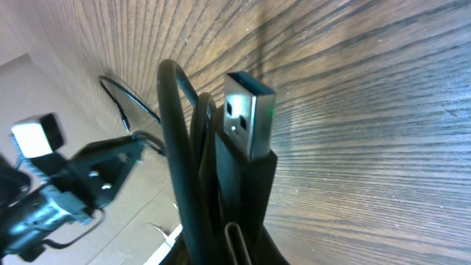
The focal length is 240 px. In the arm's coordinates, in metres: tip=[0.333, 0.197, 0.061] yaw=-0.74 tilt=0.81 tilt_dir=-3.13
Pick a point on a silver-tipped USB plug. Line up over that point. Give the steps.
Silver-tipped USB plug: at (251, 100)
Where the gripper would land: (314, 110)
Gap right in the image ≈ -0.010 m
Gap up in the image ≈ 0.044 m
Image right, in the arm's axes = (cos(yaw), sin(yaw)) = (cos(-0.74), sin(-0.74)) = (0.738, -0.674)
Image up, in the arm's axes = (-sin(yaw), cos(yaw)) = (0.674, 0.738)
Move = gap right × image right + gap up × image up = -0.010 × (0.738, -0.674) + 0.044 × (0.674, 0.738) = (0.022, 0.039) m
Goal = tip + move = (0.333, 0.197) + (0.022, 0.039) = (0.355, 0.236) m
Distance to move = √(0.022² + 0.039²) = 0.045 m
Lined up before the move (within 0.02 m)? 0.045 ≥ 0.02, so no
